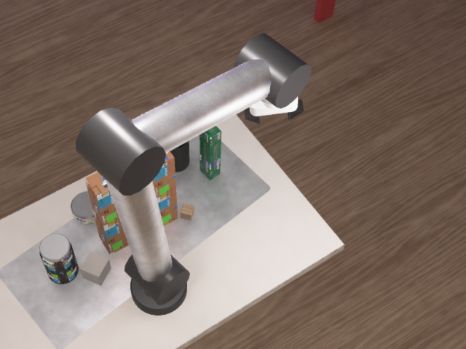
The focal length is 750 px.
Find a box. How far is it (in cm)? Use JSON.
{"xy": [210, 152], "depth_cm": 193.8}
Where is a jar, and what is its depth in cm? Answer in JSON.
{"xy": [58, 258], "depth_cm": 176.0}
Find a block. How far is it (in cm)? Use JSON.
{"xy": [187, 211], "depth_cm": 196.1}
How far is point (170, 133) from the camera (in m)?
1.318
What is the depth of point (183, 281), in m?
1.787
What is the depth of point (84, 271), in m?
1.838
